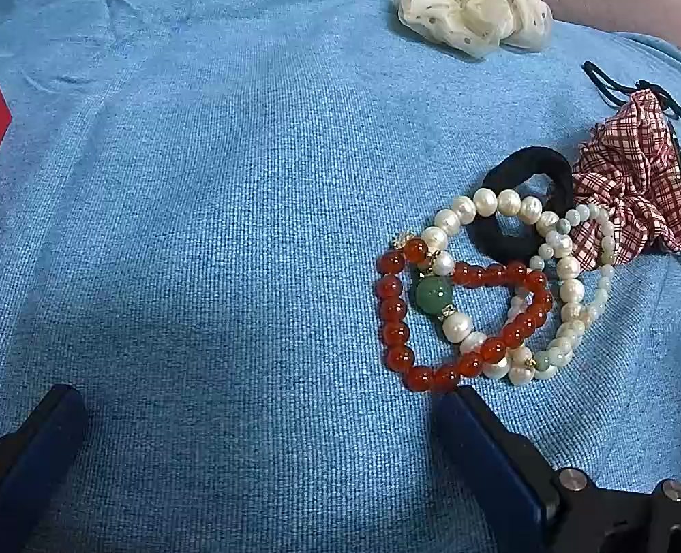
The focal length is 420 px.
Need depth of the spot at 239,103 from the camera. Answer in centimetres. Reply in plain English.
The depth is 17.0 cm.

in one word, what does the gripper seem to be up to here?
sorting

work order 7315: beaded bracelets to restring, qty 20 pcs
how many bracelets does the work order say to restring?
20 pcs

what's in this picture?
a robot gripper is over a blue cloth with some beaded bracelets, a black hair tie, a cream scrunchie and a red and white plaid fabric item on it.

